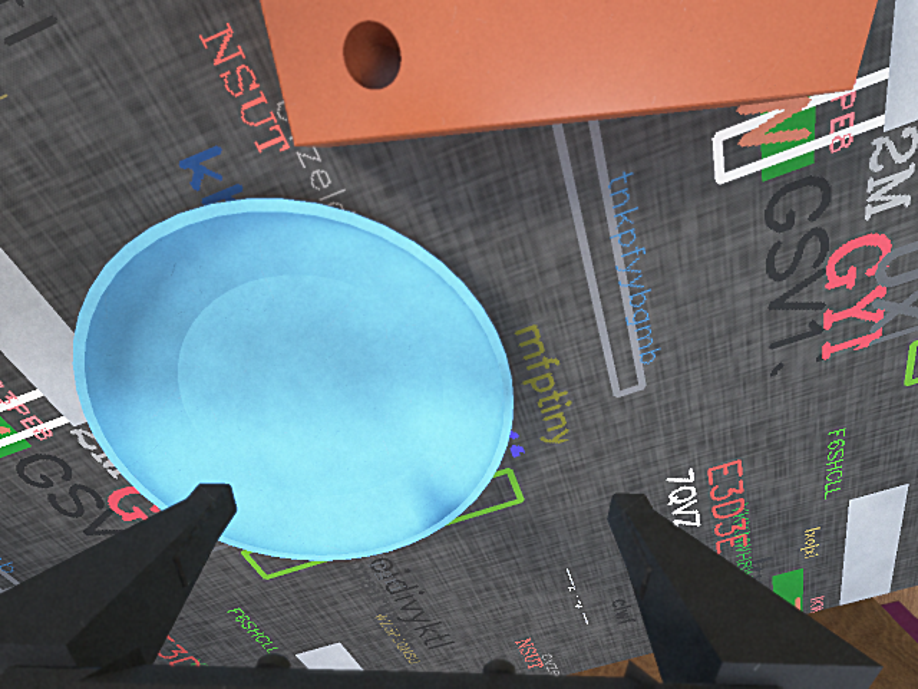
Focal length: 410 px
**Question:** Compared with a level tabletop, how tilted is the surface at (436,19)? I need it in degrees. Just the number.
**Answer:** 0

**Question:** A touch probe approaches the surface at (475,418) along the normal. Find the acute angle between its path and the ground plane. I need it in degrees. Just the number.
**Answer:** 65

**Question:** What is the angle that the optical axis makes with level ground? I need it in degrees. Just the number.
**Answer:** 64

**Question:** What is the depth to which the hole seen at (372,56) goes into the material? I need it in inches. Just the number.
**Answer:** 1

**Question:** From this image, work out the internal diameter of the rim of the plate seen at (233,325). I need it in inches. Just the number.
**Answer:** 6

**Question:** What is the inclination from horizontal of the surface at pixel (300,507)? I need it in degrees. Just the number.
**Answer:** 20

